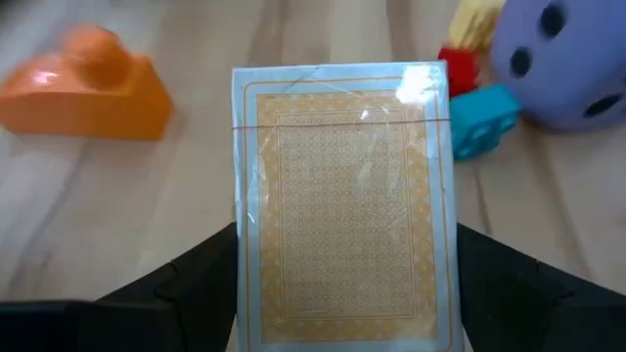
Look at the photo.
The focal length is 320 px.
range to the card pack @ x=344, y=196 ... 3.6 inches
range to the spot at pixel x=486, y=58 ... 8.8 inches
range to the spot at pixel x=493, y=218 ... 6.4 inches
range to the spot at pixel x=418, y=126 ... 3.6 inches
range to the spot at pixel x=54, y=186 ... 6.6 inches
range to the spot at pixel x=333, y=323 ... 3.4 inches
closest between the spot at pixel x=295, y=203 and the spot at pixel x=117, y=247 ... the spot at pixel x=295, y=203
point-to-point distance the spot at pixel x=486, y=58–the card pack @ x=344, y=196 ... 7.8 inches
